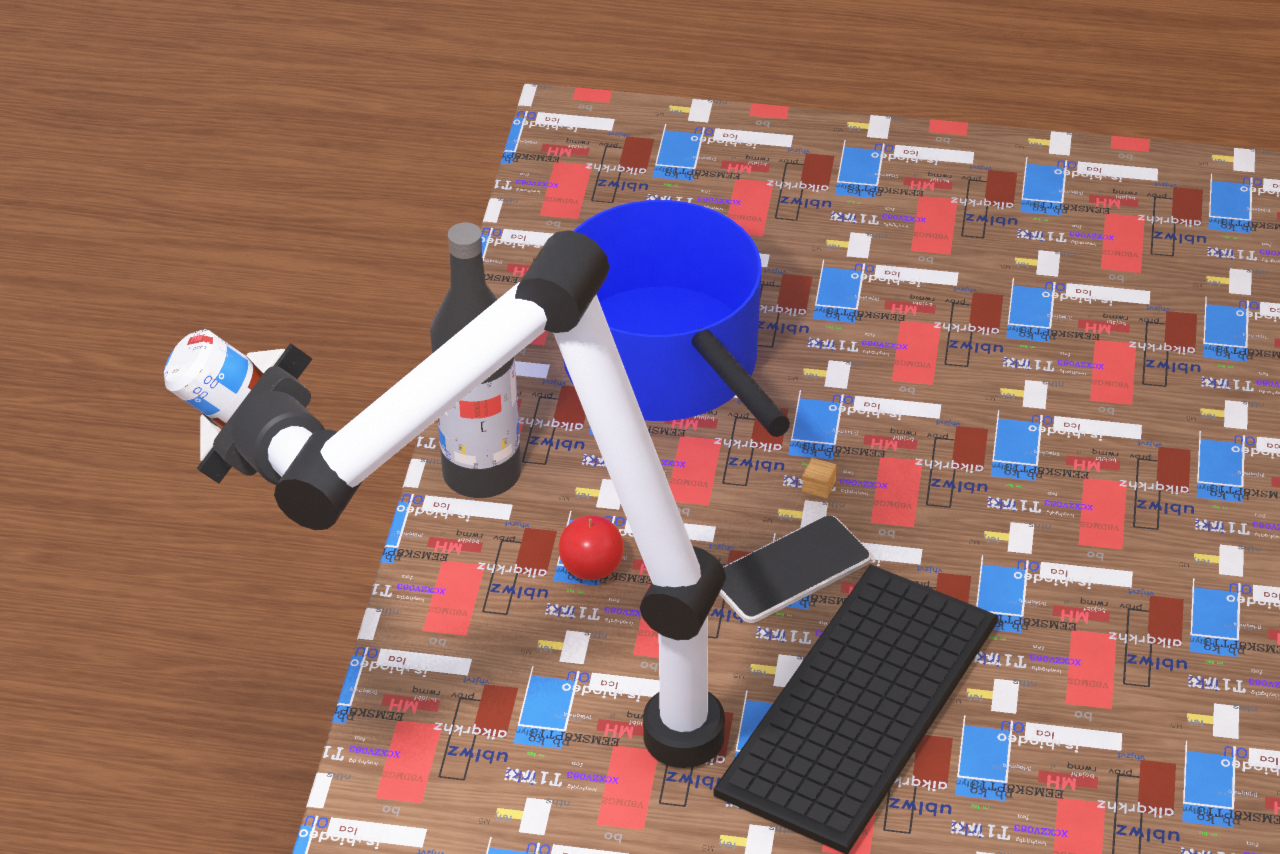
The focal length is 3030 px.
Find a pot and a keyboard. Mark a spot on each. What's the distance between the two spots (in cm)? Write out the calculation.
Pot: at (683, 292), depth: about 308.1 cm
Keyboard: at (856, 708), depth: about 267.3 cm
Difference across the image: about 41.2 cm
Depth difference = 308.1 - 267.3 = 40.8 cm
Straight-line distance = sqrt(difference across the image^2 + depth difference^2) = sqrt(41.2^2 + 40.8^2) = 58.0 cm
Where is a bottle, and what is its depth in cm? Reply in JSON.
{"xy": [493, 406], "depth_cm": 280.5}
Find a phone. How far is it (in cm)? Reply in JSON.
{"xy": [792, 568], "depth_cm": 280.4}
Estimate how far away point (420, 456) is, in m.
2.926
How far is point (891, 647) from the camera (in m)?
2.726
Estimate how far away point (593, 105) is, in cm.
330.4
